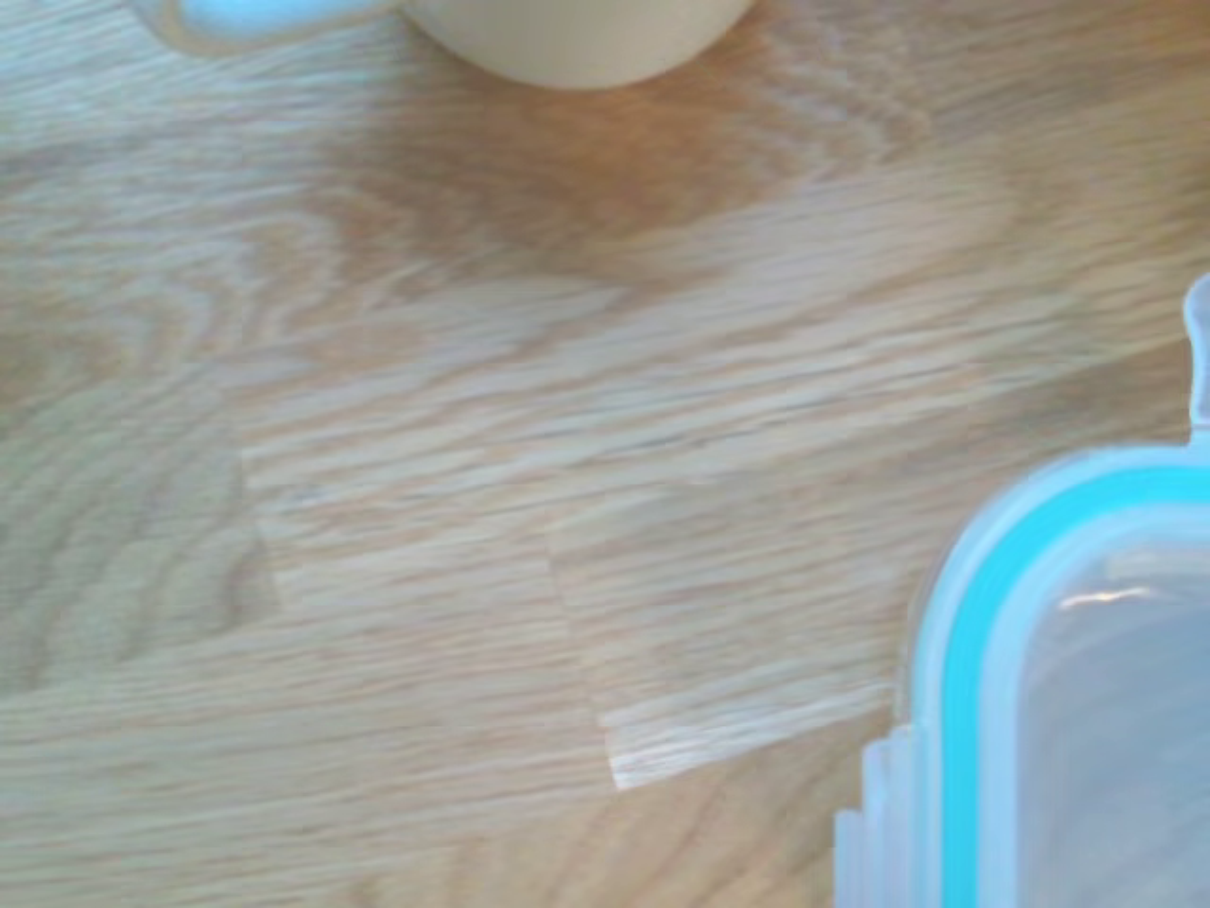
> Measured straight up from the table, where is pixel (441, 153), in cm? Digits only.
0.0
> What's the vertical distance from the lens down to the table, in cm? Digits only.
22.2
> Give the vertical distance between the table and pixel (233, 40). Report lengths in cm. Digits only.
4.8
